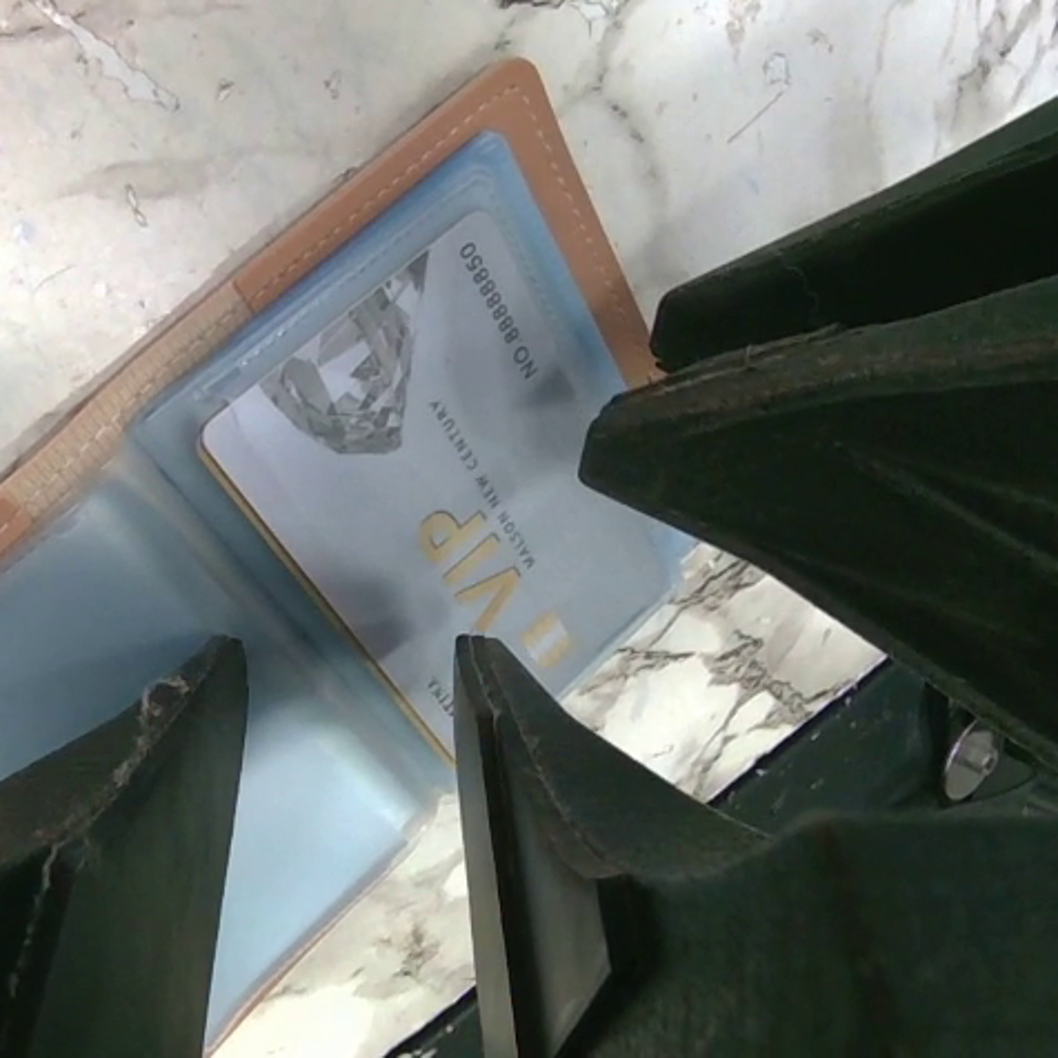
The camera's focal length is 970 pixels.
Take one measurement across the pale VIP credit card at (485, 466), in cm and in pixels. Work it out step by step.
Actual size: about 6.6 cm
Endpoints: (324, 601), (609, 364)
Apparent size = sqrt((609 - 324)^2 + (601 - 364)^2) = 371 px
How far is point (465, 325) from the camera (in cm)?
15.5
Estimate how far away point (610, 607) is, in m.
0.191
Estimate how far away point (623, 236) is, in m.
0.176
